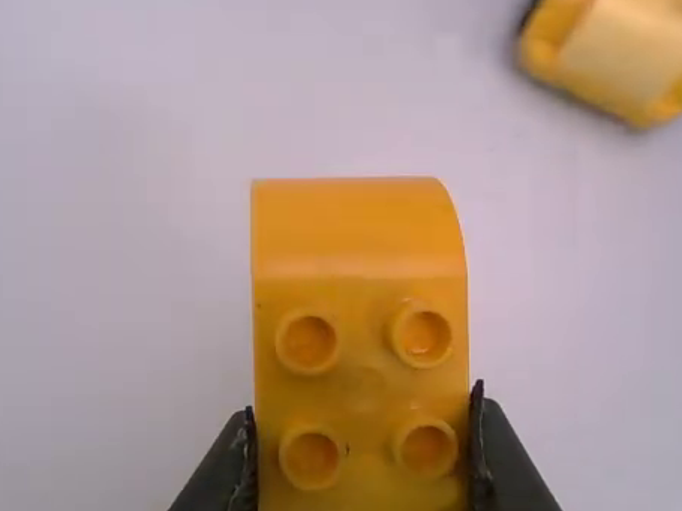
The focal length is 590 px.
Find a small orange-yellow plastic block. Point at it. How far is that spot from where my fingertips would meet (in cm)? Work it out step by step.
Where the fingertips would meet: pixel (330, 444), depth ≈ 9.5 cm
Small orange-yellow plastic block: pixel (360, 274), depth ≈ 8.2 cm
Ahead = object depth − fingertip depth = 8.2 − 9.5 = -1.3 cm
Right of the fingertips ≈ 0.4 cm
Down from the fingertips ≈ -2.8 cm
Distance = √(ahead² + right² + down²) = √((-1.3)² + 0.4² + (-2.8)²) = 3.1 cm
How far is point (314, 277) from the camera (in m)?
0.082
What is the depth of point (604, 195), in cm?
19.5
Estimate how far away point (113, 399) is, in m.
0.188
